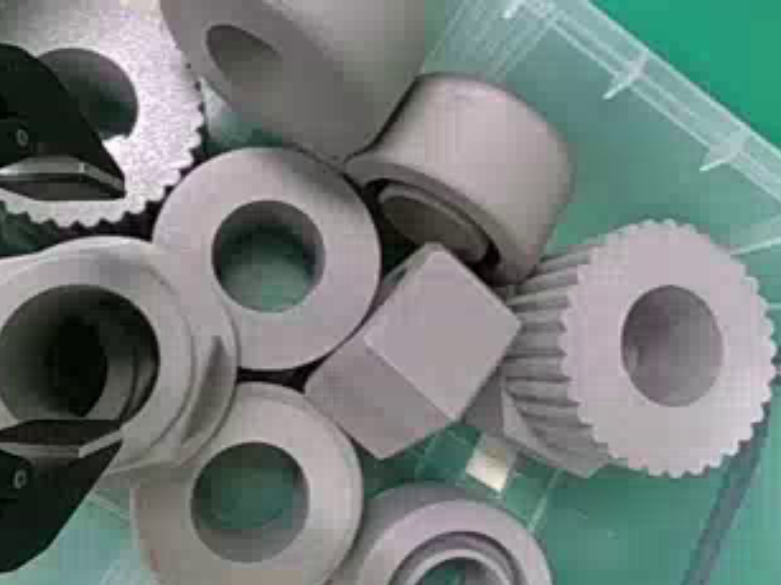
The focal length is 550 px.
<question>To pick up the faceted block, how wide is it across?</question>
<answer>Something like 5.2 cm.</answer>
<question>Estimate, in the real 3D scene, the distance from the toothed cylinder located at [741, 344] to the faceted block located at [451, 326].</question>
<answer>Just about 12.7 cm.</answer>
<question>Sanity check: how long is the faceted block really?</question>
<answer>My estimate is 8.5 cm.</answer>
